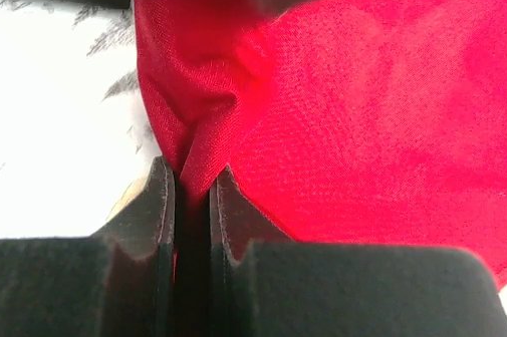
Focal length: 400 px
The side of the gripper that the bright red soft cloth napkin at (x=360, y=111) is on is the right.
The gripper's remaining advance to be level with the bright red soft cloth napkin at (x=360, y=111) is 2 centimeters.
